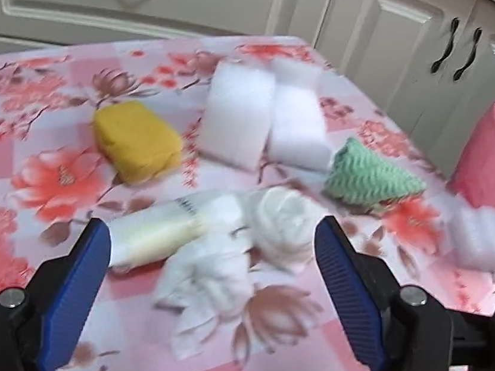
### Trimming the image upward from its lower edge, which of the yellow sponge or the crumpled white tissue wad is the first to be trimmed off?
The crumpled white tissue wad

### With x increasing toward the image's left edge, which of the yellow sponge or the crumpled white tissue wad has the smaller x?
The crumpled white tissue wad

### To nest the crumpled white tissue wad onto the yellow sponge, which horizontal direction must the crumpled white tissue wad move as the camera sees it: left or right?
Left

